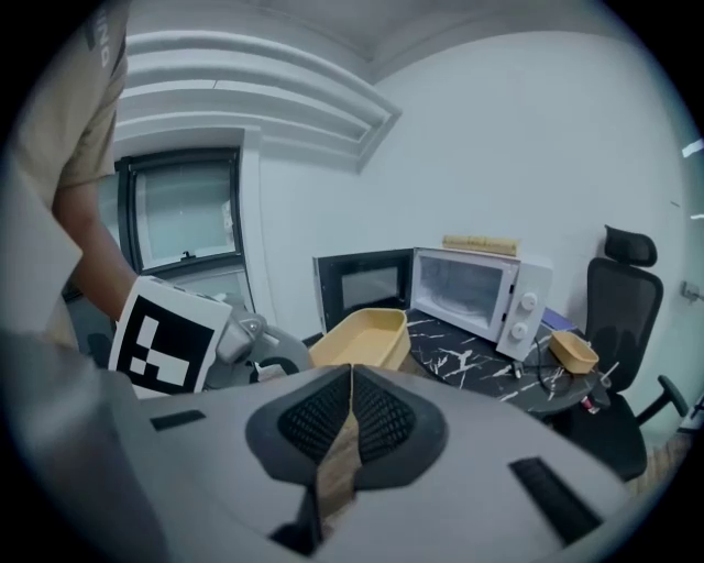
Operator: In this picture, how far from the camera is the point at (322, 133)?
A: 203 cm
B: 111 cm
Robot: B
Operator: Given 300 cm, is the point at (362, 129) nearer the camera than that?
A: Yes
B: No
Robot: A
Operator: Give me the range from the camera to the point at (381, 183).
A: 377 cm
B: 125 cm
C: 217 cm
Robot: B
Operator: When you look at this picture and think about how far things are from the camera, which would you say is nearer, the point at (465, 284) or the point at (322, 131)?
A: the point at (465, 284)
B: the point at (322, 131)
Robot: A
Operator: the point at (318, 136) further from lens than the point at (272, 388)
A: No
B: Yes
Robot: B
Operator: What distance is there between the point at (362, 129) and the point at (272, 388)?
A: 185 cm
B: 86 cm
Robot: A
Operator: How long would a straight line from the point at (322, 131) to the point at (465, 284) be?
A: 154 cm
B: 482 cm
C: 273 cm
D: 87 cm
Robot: A
